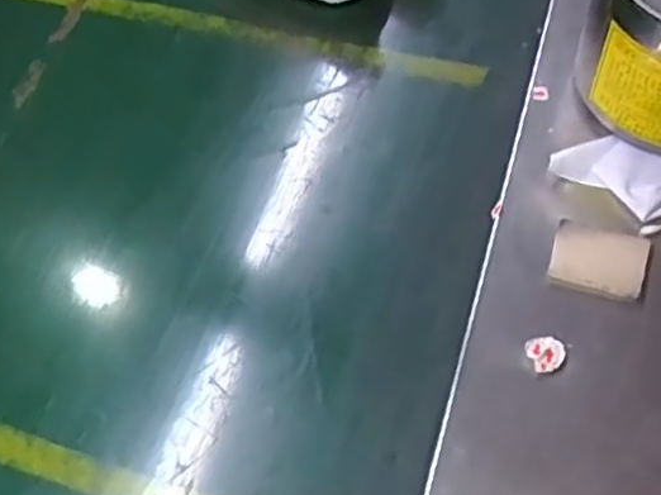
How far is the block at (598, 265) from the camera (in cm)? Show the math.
Edge pixels: (551, 251), (646, 273)
Physical size ≈ 6.0 cm
Apparent size = √((646 - 551)² + (273 - 251)²) = 98 px
Focal length ≈ 800 px
Distance from the camera = focal length × physical size / apparent size = 800 × 6.0 / 98 = 49.0 cm
